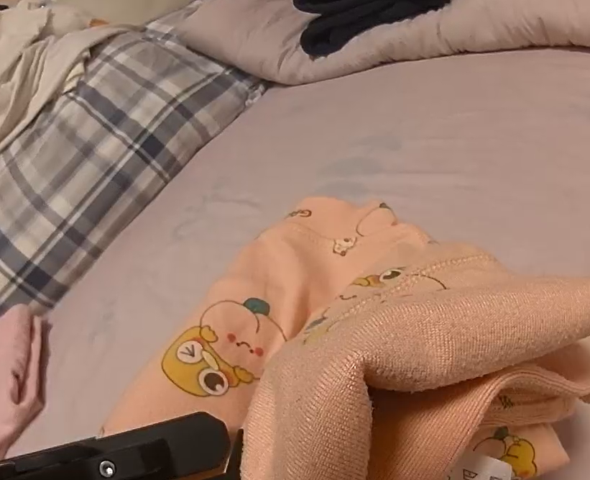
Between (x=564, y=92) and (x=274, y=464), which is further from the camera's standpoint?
(x=564, y=92)

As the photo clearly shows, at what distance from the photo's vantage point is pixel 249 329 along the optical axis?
16.5 cm

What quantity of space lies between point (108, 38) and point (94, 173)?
34.8 centimetres

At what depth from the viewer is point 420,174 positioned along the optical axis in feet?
1.298

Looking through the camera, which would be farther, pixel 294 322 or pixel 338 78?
pixel 338 78

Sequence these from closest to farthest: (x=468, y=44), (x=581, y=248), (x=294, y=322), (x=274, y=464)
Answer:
(x=274, y=464) → (x=294, y=322) → (x=581, y=248) → (x=468, y=44)

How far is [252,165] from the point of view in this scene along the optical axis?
0.600 metres

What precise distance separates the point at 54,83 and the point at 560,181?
0.805m

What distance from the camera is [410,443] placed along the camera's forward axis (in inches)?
2.92

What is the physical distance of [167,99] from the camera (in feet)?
2.416

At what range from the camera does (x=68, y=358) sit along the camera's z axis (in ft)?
1.551

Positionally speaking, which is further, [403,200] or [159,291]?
[159,291]

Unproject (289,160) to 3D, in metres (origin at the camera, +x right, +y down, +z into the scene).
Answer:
(-0.006, -0.100, 0.553)

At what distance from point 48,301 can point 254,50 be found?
0.568m

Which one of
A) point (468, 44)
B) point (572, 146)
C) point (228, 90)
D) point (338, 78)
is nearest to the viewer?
point (572, 146)

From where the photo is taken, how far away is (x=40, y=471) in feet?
0.291

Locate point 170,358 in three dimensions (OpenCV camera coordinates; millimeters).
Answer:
(-47, 43, 155)

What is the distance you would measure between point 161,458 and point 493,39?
61.3cm

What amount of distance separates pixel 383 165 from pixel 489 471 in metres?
0.383

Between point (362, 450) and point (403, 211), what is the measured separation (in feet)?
1.042

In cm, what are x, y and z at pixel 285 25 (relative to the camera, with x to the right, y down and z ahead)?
(-1.9, -41.7, 78.3)

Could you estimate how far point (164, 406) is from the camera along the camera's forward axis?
0.143 m

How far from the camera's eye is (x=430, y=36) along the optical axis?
57.8cm
